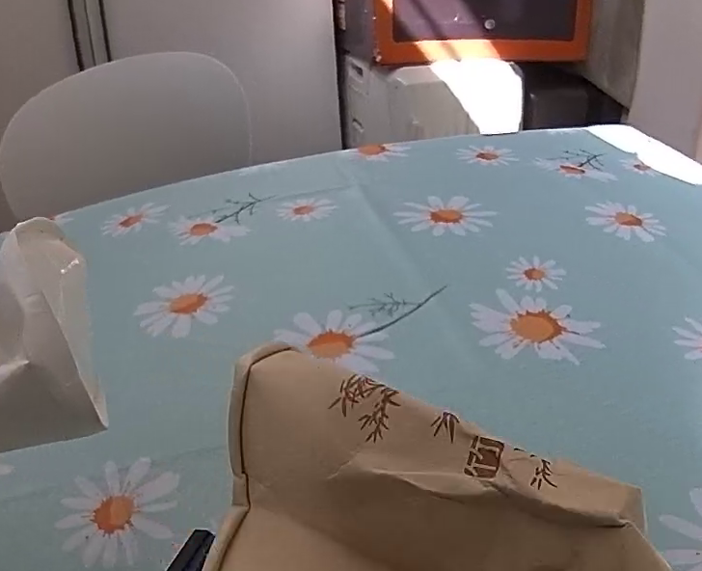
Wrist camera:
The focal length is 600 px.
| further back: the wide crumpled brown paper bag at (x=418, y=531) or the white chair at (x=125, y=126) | The white chair |
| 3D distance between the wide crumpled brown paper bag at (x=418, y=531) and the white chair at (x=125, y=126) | 0.866 m |
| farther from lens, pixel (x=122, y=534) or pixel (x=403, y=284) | Pixel (x=403, y=284) |
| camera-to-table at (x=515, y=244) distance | 0.371 m |
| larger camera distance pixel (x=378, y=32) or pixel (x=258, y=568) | Pixel (x=378, y=32) |
